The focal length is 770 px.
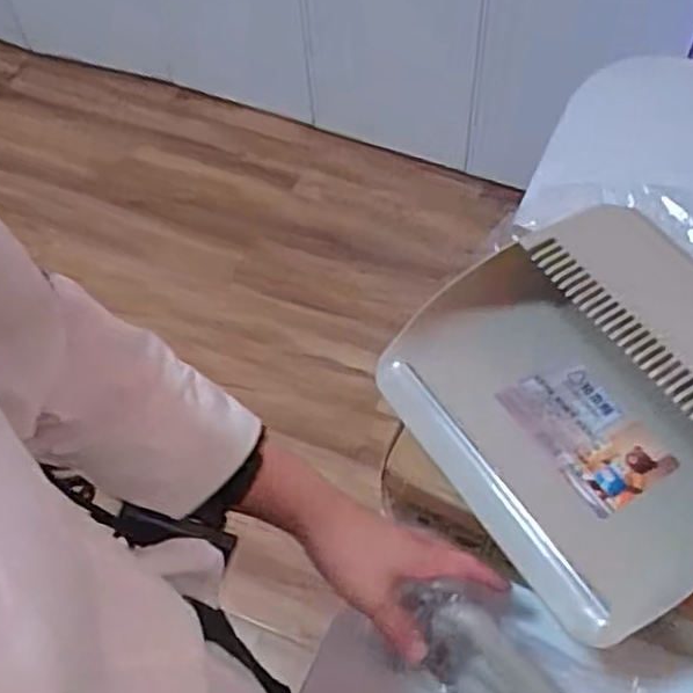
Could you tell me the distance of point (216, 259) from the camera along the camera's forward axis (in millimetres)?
1660

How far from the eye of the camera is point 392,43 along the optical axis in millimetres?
1674

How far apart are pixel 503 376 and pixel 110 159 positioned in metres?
1.498

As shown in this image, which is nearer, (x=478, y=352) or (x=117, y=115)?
(x=478, y=352)

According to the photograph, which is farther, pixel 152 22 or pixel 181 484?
pixel 152 22

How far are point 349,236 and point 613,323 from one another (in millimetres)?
1172

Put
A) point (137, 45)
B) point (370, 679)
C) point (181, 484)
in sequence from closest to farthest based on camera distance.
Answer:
1. point (181, 484)
2. point (370, 679)
3. point (137, 45)

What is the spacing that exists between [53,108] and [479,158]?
102.0cm

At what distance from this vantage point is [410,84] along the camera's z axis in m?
1.736

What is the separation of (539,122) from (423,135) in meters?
0.283

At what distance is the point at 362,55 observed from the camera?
1.730 metres

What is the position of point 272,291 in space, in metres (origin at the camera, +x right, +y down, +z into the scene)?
(-0.144, -0.108, 1.608)

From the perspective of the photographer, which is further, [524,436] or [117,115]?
[117,115]

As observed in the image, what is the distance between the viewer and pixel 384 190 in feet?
5.757

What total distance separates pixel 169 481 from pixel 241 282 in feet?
3.984

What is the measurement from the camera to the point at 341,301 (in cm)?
156.8

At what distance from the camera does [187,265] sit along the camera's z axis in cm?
165.6

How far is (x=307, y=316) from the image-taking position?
5.164 ft

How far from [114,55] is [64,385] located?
1.681m

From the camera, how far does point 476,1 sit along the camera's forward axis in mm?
1496

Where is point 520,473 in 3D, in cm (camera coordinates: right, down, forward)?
(12.2, 8.9, 52.1)

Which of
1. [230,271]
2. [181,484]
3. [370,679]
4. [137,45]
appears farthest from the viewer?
[137,45]

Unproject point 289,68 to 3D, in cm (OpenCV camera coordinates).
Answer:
(-12.0, -61.7, 180.2)
